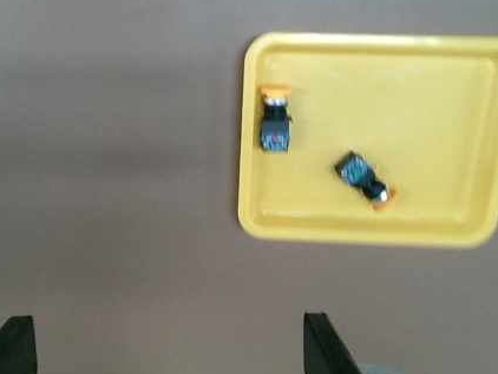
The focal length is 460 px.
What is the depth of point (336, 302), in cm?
65.8
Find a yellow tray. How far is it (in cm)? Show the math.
Position in the image: (428, 106)
Edge pixels: (379, 243), (388, 37)
Apparent size = sqrt((388 - 379)^2 + (243 - 37)^2) = 206 px
Actual size ≈ 26.5 cm
Distance = focal length * actual size / apparent size = 460 * 26.5 / 206 = 59.2 cm
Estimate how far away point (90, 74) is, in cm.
59.0
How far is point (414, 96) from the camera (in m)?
0.572
